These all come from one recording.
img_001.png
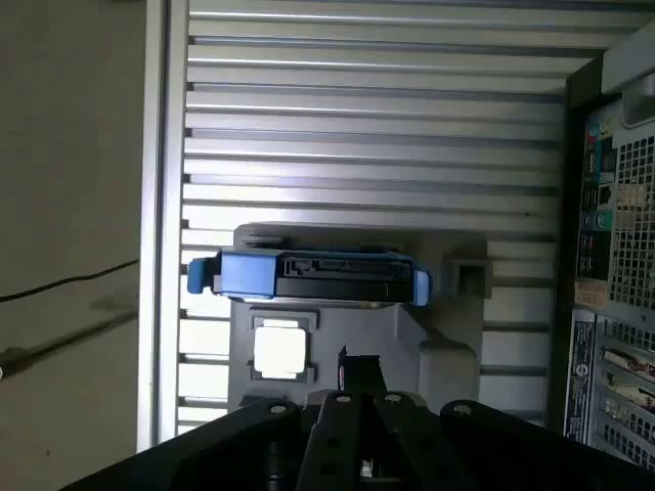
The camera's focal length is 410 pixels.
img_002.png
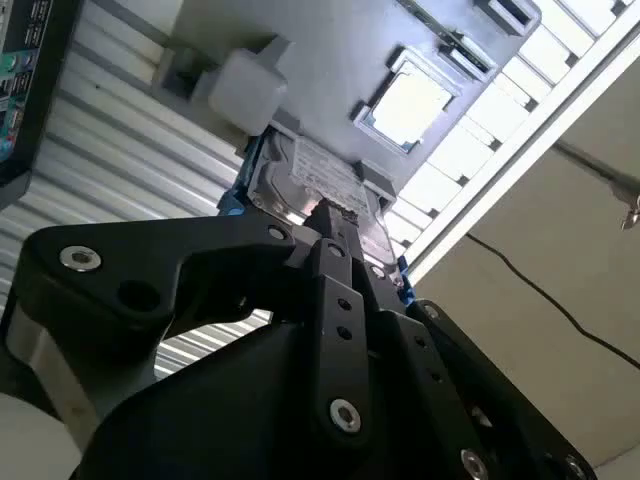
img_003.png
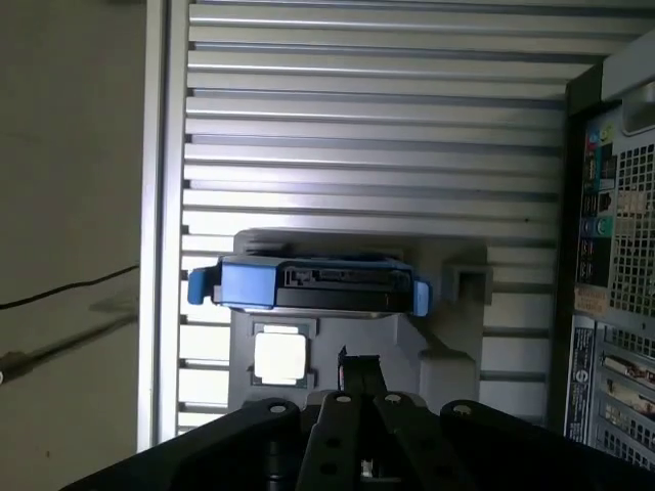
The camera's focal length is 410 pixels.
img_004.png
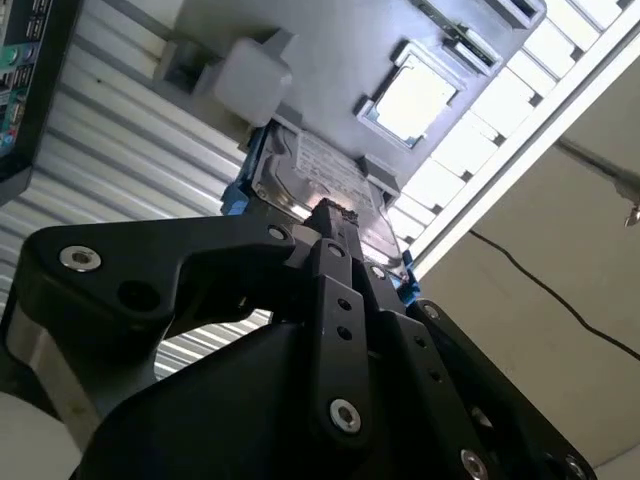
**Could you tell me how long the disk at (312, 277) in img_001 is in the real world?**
~10.7 centimeters

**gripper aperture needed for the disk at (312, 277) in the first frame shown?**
~2.4 centimeters

